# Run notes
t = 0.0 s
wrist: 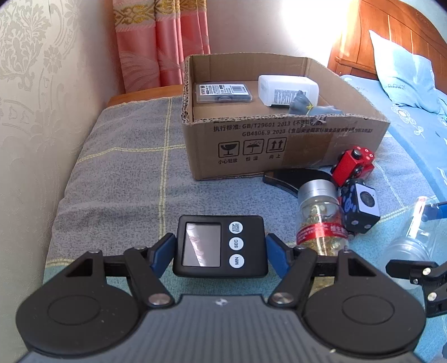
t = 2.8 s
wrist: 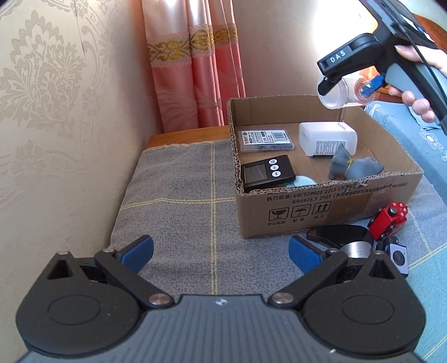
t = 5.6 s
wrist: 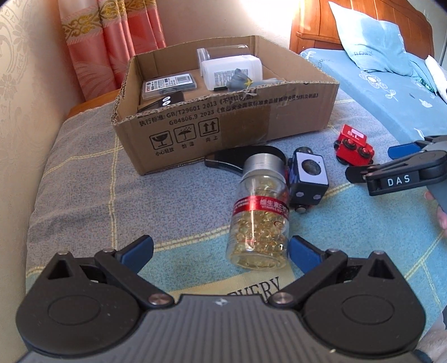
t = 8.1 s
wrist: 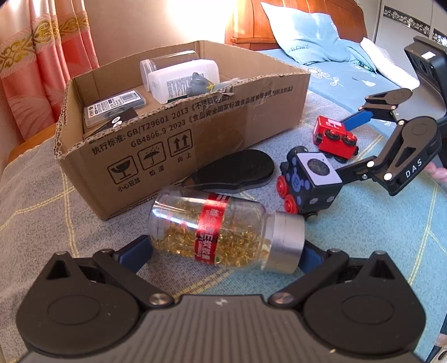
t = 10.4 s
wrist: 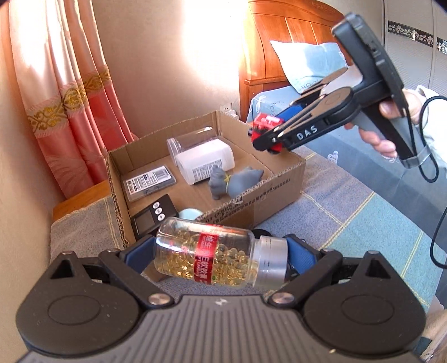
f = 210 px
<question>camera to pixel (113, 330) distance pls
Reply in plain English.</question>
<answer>From where the picture was taken, pixel (113, 330) is about 4.0 centimeters away.</answer>
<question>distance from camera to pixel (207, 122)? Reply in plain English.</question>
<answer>The camera's distance to pixel (207, 122) comes out to 44.2 centimeters.</answer>
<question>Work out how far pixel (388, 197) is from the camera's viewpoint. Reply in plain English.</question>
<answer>From the lens, pixel (388, 197) is about 55.3 centimeters away.</answer>
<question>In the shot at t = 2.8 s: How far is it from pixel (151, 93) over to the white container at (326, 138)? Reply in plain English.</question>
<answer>In the real scene, pixel (151, 93) and the white container at (326, 138) are separated by 41.1 centimeters, point to point.</answer>
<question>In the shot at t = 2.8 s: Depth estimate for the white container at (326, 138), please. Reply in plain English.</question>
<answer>The white container at (326, 138) is at a depth of 27.9 centimeters.</answer>
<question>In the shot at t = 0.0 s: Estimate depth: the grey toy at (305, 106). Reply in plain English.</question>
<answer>The z-distance from the camera to the grey toy at (305, 106) is 24.0 centimeters.</answer>
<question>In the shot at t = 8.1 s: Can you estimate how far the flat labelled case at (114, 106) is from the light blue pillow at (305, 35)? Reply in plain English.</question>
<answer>Measured point to point, the light blue pillow at (305, 35) and the flat labelled case at (114, 106) are 113.3 centimeters apart.</answer>
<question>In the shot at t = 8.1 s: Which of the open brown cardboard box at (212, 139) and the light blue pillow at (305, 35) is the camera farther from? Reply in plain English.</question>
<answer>As for the open brown cardboard box at (212, 139) and the light blue pillow at (305, 35), the farther away is the light blue pillow.</answer>
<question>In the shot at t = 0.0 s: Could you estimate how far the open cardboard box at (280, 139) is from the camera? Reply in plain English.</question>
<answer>The depth at the open cardboard box at (280, 139) is 19.7 centimeters.</answer>
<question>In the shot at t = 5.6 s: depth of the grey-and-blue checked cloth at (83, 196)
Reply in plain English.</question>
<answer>The estimated depth of the grey-and-blue checked cloth at (83, 196) from the camera is 20.5 centimeters.</answer>
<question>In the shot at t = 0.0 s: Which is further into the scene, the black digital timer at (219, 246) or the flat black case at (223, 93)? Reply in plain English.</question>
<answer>Of the black digital timer at (219, 246) and the flat black case at (223, 93), the one with the larger depth is the flat black case.</answer>
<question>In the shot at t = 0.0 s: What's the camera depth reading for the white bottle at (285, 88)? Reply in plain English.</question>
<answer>The white bottle at (285, 88) lies at roughly 27.4 centimeters from the camera.</answer>
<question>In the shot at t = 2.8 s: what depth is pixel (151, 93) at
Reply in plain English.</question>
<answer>Relative to the camera, pixel (151, 93) sits at a depth of 46.8 centimeters.</answer>
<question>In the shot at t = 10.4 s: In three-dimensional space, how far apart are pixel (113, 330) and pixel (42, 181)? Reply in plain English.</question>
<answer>The distance of pixel (113, 330) from pixel (42, 181) is about 49.9 centimeters.</answer>
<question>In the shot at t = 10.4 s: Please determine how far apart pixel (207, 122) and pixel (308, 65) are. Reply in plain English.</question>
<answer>A straight line from pixel (207, 122) to pixel (308, 65) would be 94.0 centimeters long.</answer>
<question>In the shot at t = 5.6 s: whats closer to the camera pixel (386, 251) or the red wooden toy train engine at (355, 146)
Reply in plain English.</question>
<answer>Out of pixel (386, 251) and the red wooden toy train engine at (355, 146), closest to the camera is pixel (386, 251).</answer>
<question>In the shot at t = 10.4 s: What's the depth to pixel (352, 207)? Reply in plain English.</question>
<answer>The z-distance from the camera to pixel (352, 207) is 30.1 centimeters.</answer>
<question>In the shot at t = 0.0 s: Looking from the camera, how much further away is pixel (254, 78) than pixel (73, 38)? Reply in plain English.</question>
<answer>Relative to the camera, pixel (254, 78) is deeper than pixel (73, 38) by 16.7 centimeters.</answer>
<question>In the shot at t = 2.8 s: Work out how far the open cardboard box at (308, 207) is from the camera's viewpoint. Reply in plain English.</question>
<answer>The open cardboard box at (308, 207) appears at a camera distance of 20.0 centimeters.</answer>
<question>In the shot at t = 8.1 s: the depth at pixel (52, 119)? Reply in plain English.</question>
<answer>Pixel (52, 119) sits 33.2 centimeters from the camera.</answer>
